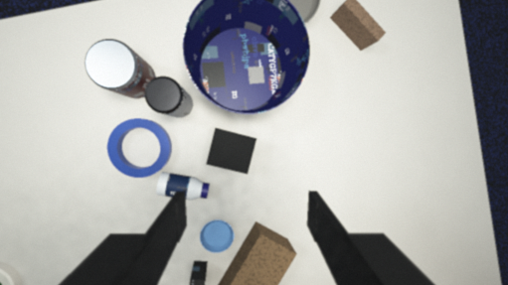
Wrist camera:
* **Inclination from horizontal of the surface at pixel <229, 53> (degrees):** 0 degrees
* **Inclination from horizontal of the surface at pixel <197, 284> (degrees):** 2 degrees
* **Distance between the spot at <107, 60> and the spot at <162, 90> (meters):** 0.096 metres
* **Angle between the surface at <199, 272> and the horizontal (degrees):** 90 degrees
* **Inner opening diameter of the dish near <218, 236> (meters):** 0.065 metres
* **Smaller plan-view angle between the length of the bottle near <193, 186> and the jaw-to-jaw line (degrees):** 11 degrees
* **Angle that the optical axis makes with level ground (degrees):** 82 degrees
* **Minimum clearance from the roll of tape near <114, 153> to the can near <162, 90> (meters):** 0.028 metres
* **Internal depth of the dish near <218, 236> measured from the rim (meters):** 0.011 metres
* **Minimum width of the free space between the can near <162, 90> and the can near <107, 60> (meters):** 0.027 metres
